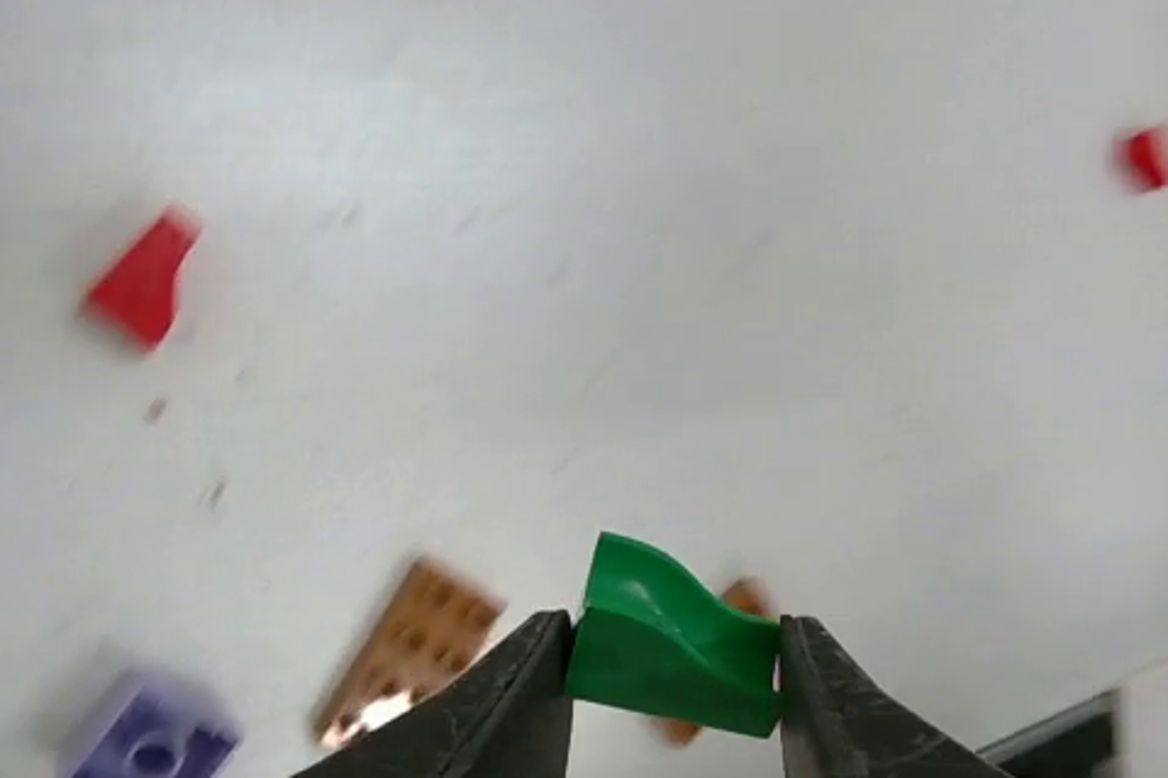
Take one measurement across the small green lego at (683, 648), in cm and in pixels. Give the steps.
True size ≈ 2.0 cm
Edges: (668, 716), (698, 582)
Size in pixels = sqrt((698 - 668)^2 + (716 - 582)^2) = 137 px
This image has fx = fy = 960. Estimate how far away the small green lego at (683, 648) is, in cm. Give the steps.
Depth = focal length * true size / size in pixels = 960 * 2.0 / 137 = 14.0 cm
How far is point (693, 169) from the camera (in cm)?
34.9
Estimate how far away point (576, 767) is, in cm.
35.1
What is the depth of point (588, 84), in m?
0.32
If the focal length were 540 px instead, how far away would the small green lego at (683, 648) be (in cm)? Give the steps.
Depth = focal length * true size / size in pixels = 540 * 2.0 / 137 = 7.9 cm
